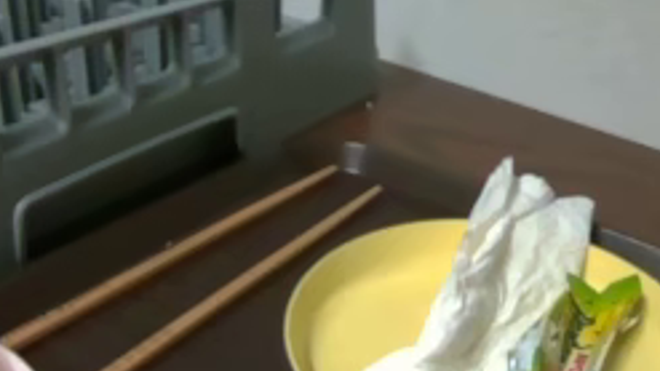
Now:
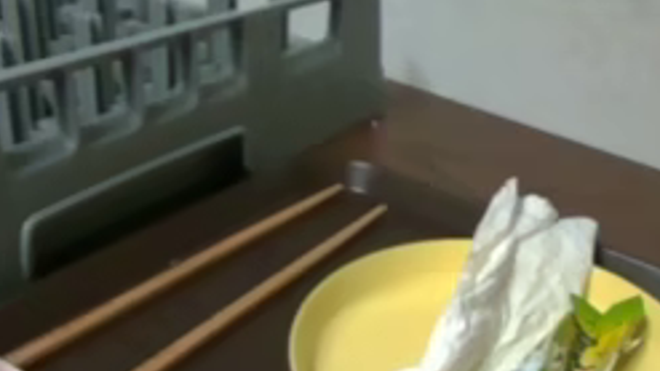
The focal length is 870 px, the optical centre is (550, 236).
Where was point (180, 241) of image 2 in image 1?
[173, 223]
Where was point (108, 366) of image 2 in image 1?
[102, 348]
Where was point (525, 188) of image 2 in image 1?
[520, 167]
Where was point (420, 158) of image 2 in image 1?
[415, 139]
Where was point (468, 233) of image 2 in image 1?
[464, 213]
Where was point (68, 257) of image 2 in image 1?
[60, 239]
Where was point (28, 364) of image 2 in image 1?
[20, 346]
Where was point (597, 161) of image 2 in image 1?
[593, 141]
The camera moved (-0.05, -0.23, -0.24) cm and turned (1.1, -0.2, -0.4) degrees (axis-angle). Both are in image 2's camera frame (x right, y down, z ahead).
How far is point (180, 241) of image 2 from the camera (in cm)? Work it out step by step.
Match in image 1: (173, 223)
Lens distortion: small
With the camera's turn undone = (173, 223) rotated by (-1.1, 0.2, 0.4) degrees = (177, 237)
Disparity in y = 237 - 241 = -4 px, too small to triangulate
Depth by eye ≈ 44.2 cm
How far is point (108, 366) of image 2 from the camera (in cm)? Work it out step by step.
Match in image 1: (102, 348)
Lens distortion: small
With the camera's turn undone = (102, 348) rotated by (-1.1, 0.2, 0.4) degrees = (104, 362)
Disparity in x = 104 - 108 = -4 px, too small to triangulate
Depth by eye ≈ 35.6 cm
